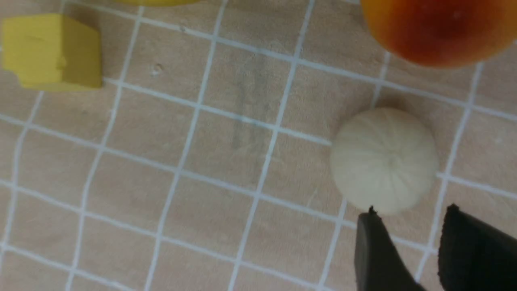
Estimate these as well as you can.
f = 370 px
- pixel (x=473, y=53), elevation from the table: 5.0 centimetres
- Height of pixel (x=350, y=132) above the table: 1.5 centimetres
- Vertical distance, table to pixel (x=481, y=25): 6.1 centimetres
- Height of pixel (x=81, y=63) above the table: 2.0 centimetres
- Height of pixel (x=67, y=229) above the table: 0.0 centimetres
